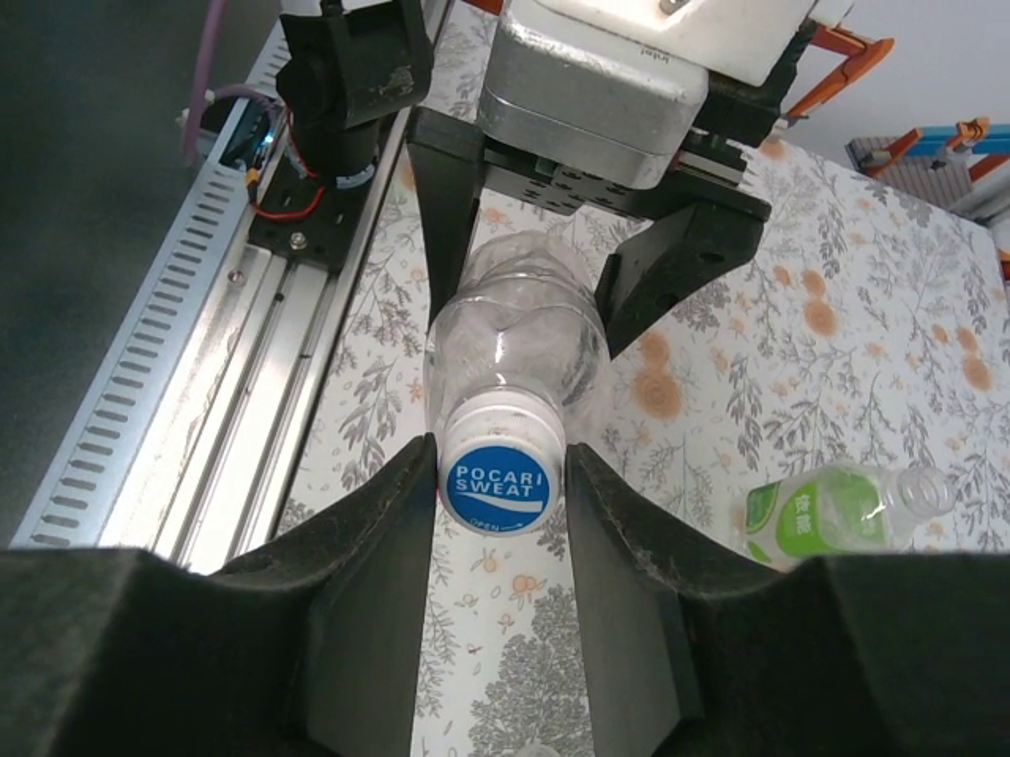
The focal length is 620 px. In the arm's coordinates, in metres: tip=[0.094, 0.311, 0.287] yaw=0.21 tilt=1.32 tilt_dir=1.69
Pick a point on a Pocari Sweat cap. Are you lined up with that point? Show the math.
Pocari Sweat cap: pixel (497, 481)
Going straight down, the gripper lands at: (500, 455)
Error right in the image: about -0.001 m
Error up in the image: about -0.007 m
Image right, in the arm's axes = (cos(yaw), sin(yaw)) = (cos(0.21), sin(0.21)) = (0.978, 0.208)
Image up, in the arm's axes = (-sin(yaw), cos(yaw)) = (-0.208, 0.978)
Move = error right * image right + error up * image up = -0.001 * (0.978, 0.208) + (-0.007) * (-0.208, 0.978) = (0.000, -0.007) m
New position = tip + move = (0.094, 0.311) + (0.000, -0.007) = (0.094, 0.304) m
Length of the move = sqrt(0.000^2 + (-0.007)^2) = 0.007 m
Lined up (within 0.02 m)? 0.007 < 0.02, so yes
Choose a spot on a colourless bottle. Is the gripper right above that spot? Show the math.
Colourless bottle: pixel (513, 338)
Going straight down, the gripper lands at: (500, 455)
Error right in the image: about 0.007 m
Error up in the image: about 0.039 m
Image right, in the arm's axes = (cos(yaw), sin(yaw)) = (cos(0.21), sin(0.21)) = (0.978, 0.208)
Image up, in the arm's axes = (-sin(yaw), cos(yaw)) = (-0.208, 0.978)
Move = error right * image right + error up * image up = 0.007 * (0.978, 0.208) + 0.039 * (-0.208, 0.978) = (-0.001, 0.040) m
New position = tip + move = (0.094, 0.311) + (-0.001, 0.040) = (0.093, 0.351) m
Length of the move = sqrt((-0.001)^2 + 0.040^2) = 0.040 m
Lined up (within 0.02 m)? 0.040 >= 0.02, so no
